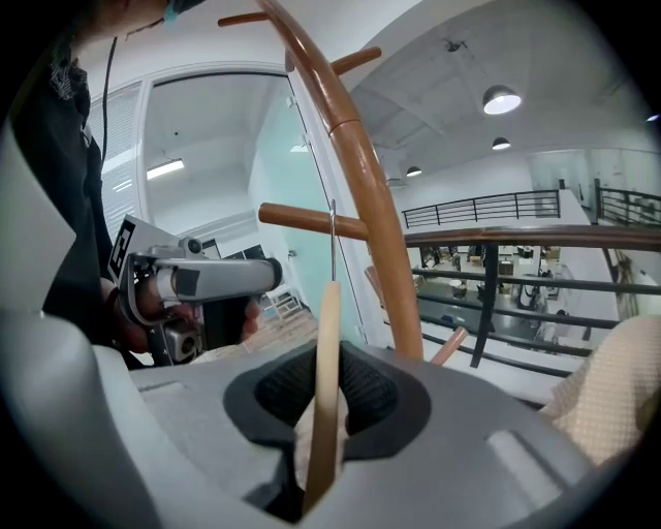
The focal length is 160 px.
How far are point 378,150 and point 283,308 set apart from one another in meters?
4.547

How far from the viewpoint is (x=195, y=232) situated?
2801 millimetres

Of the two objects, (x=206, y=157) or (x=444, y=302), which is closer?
(x=444, y=302)

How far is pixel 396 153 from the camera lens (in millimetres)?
3914

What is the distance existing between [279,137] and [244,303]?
1538mm

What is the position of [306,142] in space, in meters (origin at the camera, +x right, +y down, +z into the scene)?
(-0.155, -0.790, 0.854)

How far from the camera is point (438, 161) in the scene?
15.411ft

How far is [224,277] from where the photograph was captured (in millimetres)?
96

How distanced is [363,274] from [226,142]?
3.564 meters

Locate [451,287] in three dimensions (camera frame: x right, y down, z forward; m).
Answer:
(5.128, 0.992, 5.594)

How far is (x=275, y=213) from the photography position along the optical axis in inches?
4.33

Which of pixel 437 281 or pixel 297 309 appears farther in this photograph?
pixel 437 281

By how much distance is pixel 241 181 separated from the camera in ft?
10.799

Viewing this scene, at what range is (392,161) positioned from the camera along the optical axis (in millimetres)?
3819

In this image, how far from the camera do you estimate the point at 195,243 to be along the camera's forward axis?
15.2 centimetres

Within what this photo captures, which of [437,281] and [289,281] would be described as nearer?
[289,281]

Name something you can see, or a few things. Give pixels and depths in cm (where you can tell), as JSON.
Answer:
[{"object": "side peg", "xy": [304, 219], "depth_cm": 11.2}, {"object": "hanger", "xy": [326, 361]}]

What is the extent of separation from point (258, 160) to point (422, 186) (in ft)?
22.495
